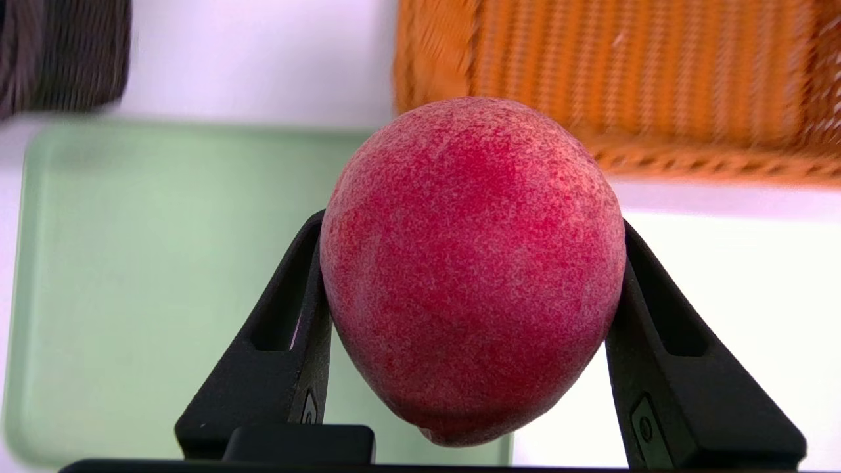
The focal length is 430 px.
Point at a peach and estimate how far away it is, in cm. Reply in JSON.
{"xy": [472, 269], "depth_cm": 7.5}
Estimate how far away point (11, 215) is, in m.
0.342
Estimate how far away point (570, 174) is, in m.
0.082
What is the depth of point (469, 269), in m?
0.075
